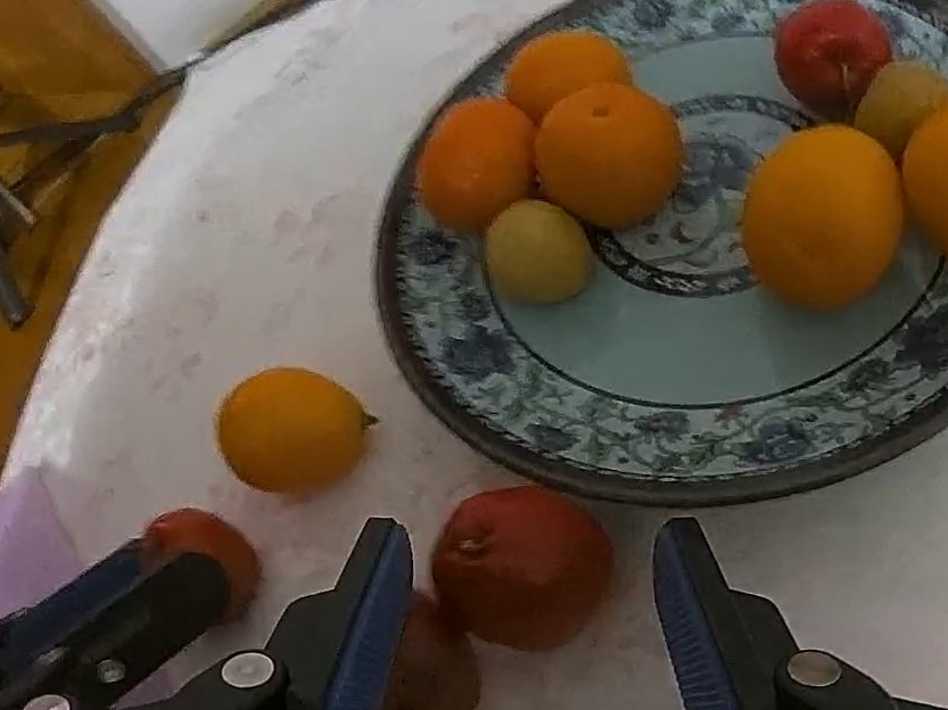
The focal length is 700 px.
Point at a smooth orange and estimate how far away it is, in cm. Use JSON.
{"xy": [607, 145], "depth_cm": 15.0}
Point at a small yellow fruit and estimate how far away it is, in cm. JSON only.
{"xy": [537, 257], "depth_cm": 15.7}
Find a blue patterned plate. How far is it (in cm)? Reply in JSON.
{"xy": [670, 386], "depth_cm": 14.7}
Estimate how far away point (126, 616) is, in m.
0.124
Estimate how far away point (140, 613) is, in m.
0.126
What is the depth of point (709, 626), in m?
0.088
